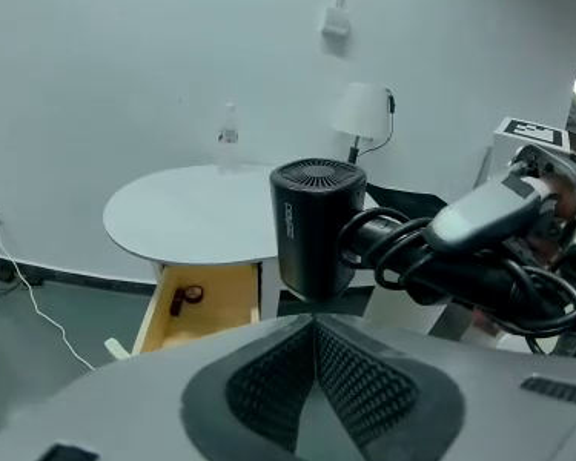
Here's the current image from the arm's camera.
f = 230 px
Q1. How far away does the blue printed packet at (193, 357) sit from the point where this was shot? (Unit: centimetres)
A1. blue printed packet not found

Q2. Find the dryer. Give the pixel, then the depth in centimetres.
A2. (315, 225), 14.8 centimeters

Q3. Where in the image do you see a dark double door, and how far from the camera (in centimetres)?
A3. dark double door not found

